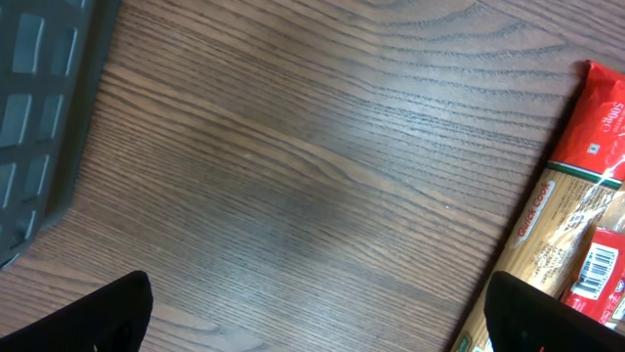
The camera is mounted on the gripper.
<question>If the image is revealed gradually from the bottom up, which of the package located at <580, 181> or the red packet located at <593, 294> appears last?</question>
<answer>the package</answer>
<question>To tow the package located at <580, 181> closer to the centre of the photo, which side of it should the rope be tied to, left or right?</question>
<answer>left</answer>
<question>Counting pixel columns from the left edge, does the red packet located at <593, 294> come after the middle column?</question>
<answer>yes</answer>
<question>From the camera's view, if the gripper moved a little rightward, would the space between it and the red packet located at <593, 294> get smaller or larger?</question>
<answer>smaller</answer>
